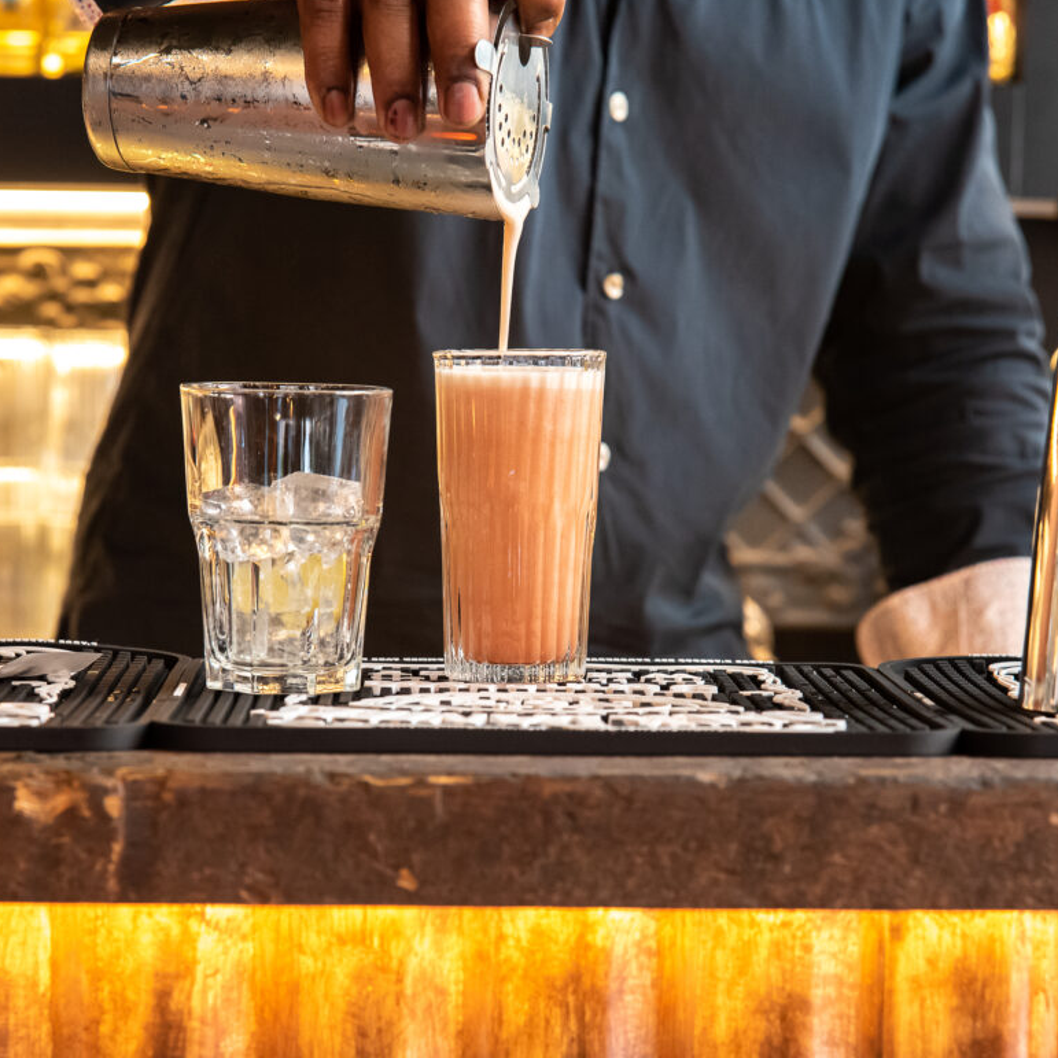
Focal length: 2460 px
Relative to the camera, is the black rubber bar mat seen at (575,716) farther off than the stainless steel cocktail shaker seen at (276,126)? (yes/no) no
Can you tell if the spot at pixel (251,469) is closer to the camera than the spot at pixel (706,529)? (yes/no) yes
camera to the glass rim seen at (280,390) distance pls roughly 95.2 centimeters
